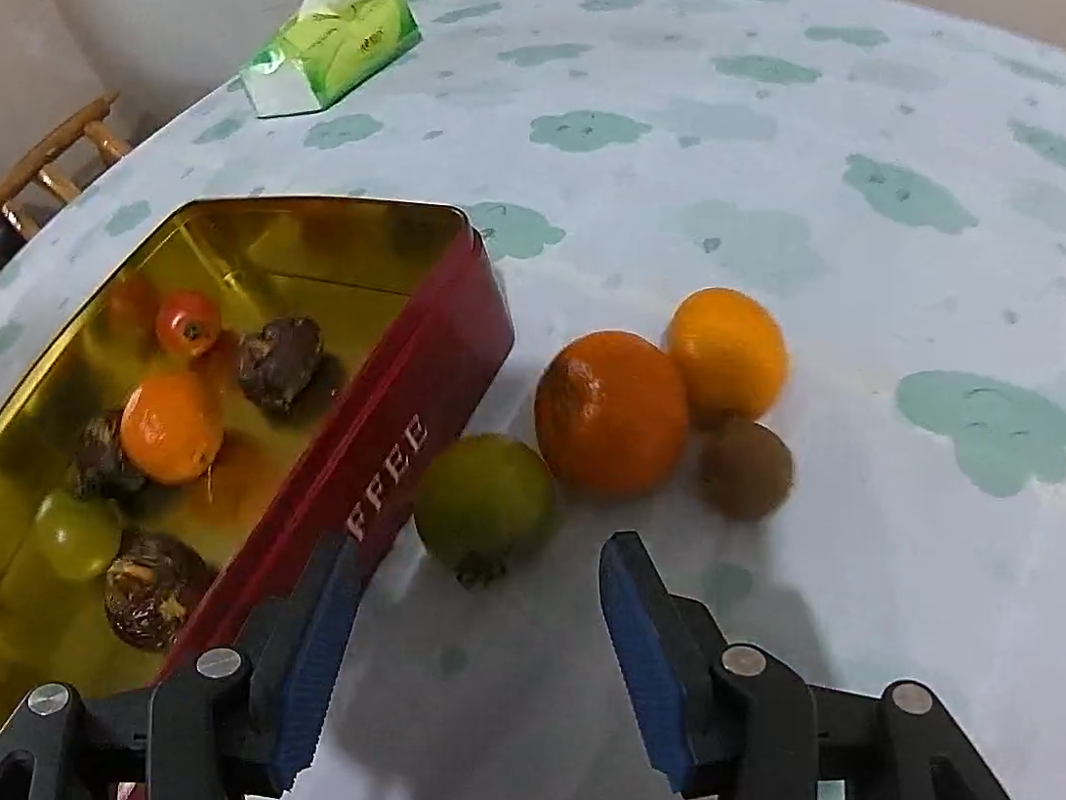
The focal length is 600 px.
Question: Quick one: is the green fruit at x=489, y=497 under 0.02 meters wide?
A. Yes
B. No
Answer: B. No

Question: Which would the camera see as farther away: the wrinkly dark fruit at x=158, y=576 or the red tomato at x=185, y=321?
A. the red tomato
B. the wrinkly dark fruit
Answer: A. the red tomato

